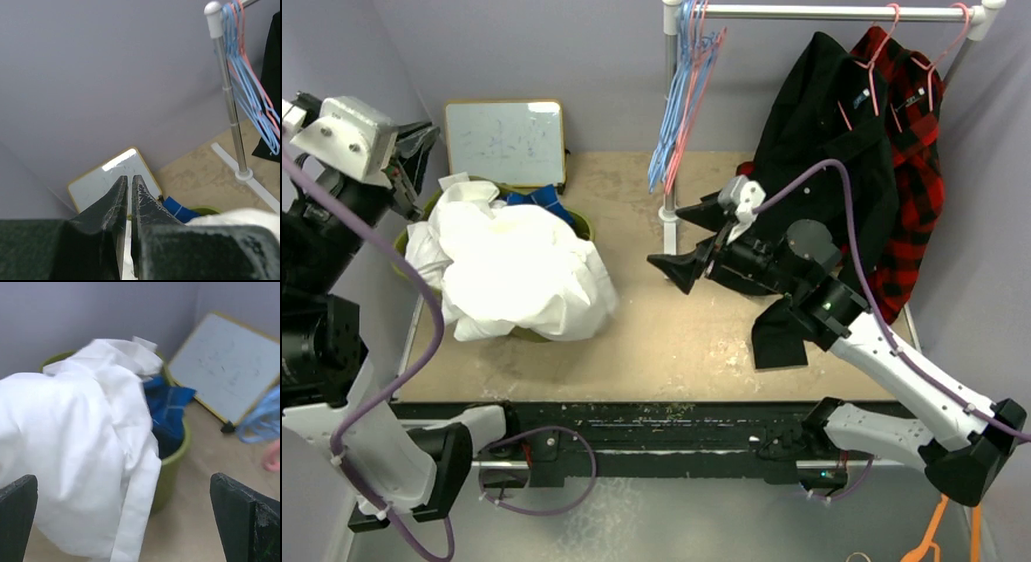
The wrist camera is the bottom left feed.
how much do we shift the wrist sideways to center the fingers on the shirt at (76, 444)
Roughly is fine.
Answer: 0.06 m left
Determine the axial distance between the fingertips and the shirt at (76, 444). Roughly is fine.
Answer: 0.16 m
